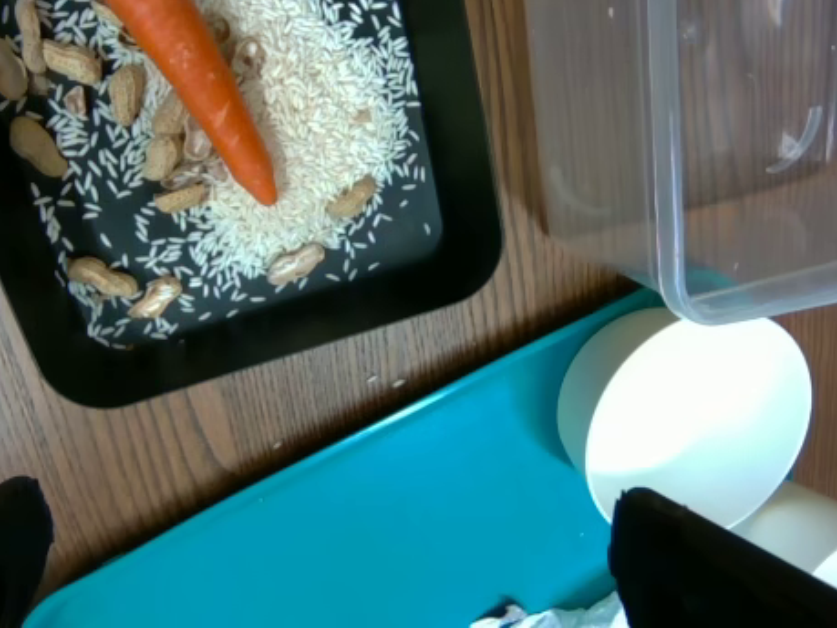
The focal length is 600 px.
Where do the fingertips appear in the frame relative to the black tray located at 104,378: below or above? below
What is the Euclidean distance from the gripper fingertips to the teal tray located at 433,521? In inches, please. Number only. 9.5
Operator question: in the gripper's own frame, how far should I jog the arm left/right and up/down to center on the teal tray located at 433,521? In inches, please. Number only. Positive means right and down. [2.1, 6.8]
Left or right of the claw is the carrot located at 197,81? left
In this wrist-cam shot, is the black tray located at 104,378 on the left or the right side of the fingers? left
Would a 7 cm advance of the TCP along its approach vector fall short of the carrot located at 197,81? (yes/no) yes
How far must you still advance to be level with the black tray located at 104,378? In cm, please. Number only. 13.2
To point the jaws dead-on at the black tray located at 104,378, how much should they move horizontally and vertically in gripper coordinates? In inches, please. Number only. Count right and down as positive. [-3.6, 2.5]
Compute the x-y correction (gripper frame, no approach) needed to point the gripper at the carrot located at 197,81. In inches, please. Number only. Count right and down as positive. [-1.8, -2.0]
